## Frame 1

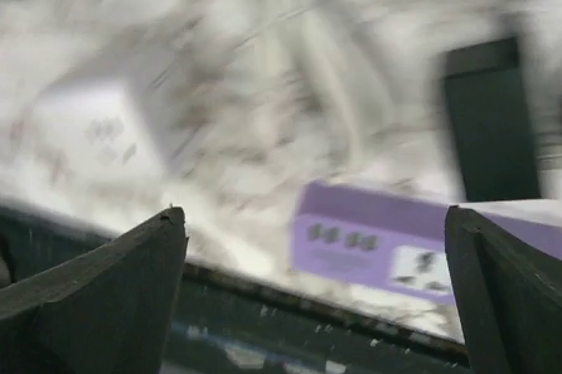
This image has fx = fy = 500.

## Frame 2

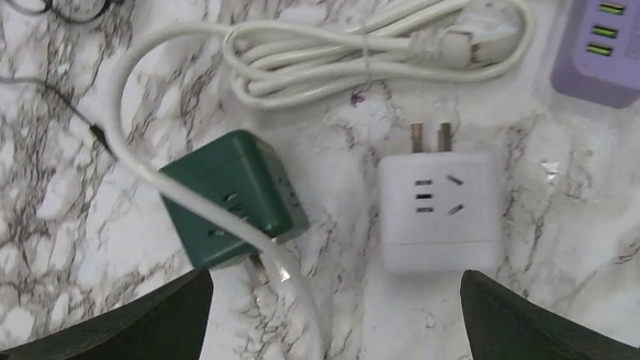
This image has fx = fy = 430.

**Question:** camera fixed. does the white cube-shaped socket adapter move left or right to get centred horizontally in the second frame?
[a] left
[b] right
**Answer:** [a]

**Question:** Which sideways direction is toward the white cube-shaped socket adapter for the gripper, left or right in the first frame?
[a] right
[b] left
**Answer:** [b]

